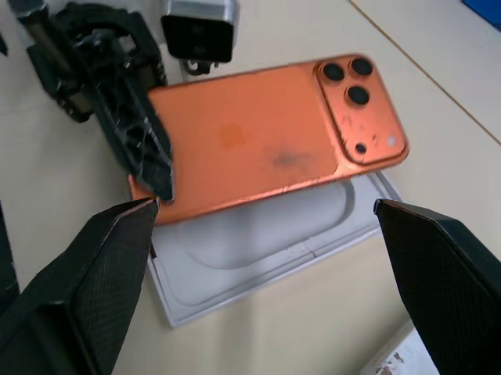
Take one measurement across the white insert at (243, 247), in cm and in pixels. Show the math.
Actual size ~ 17.8 cm
Endpoints: (155, 281), (394, 191)
Size in the image = sqrt((394 - 155)**2 + (281 - 191)**2) = 255 px
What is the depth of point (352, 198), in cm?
22.2
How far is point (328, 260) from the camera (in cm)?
19.8
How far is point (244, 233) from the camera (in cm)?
19.9
